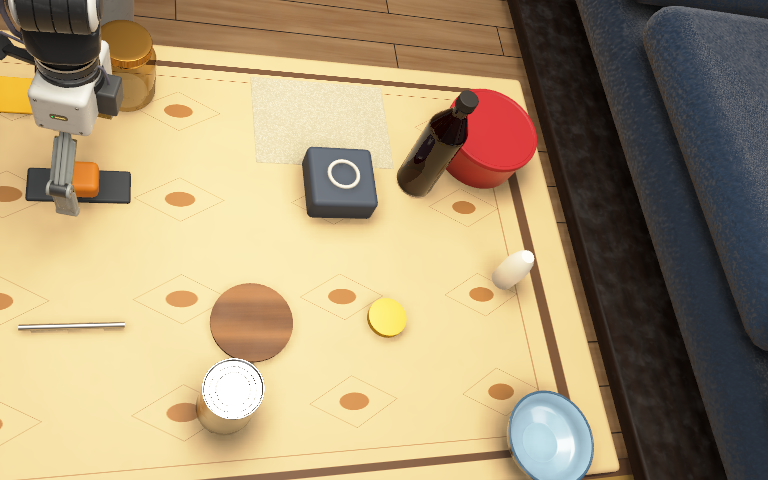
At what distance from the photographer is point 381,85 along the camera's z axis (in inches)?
47.53

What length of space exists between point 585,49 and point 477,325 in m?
1.71

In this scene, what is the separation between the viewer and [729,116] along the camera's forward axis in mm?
1710

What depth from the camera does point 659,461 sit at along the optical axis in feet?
6.08

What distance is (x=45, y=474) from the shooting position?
806 mm

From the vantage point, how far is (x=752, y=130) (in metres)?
1.71

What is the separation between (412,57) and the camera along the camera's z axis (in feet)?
7.73

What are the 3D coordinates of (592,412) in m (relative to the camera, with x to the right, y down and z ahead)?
(0.308, 0.255, 1.057)

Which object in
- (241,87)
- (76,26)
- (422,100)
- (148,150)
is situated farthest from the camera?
(422,100)

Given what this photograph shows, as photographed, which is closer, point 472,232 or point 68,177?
point 68,177

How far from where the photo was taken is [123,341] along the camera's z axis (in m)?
0.90

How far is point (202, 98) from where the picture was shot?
3.567ft

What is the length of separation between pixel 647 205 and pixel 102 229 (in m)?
1.40

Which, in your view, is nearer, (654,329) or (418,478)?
(418,478)

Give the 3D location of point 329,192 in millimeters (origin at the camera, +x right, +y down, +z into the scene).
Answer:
(-79, -69, 1033)

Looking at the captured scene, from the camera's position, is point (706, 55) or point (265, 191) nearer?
point (265, 191)

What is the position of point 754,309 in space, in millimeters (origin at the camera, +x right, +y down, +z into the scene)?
(804, 151, 1552)

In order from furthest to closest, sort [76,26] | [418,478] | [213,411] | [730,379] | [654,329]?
[654,329], [730,379], [418,478], [213,411], [76,26]

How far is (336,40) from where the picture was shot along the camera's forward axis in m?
2.29

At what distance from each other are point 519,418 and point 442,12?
182.0 centimetres

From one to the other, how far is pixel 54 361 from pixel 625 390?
1505mm

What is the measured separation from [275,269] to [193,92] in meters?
0.31

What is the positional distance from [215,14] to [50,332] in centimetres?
153.9
